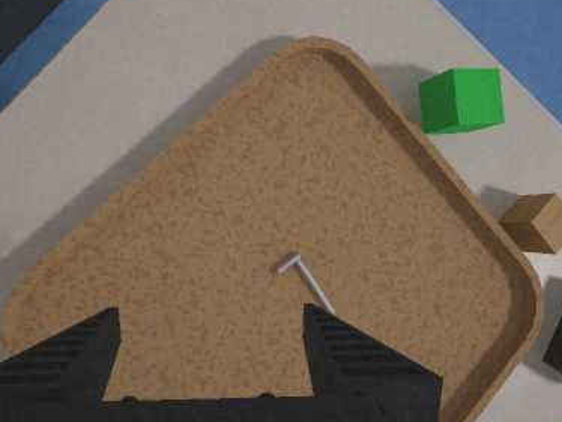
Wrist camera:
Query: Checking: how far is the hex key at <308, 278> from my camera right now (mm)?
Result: Approximately 297 mm.
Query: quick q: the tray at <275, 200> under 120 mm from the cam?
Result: No.
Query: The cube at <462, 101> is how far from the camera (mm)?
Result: Approximately 301 mm.
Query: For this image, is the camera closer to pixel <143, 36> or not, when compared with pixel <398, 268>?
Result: Yes.
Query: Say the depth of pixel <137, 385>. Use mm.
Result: Approximately 267 mm.
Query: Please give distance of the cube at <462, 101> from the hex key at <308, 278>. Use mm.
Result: Approximately 152 mm.
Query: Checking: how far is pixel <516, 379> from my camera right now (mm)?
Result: Approximately 355 mm.
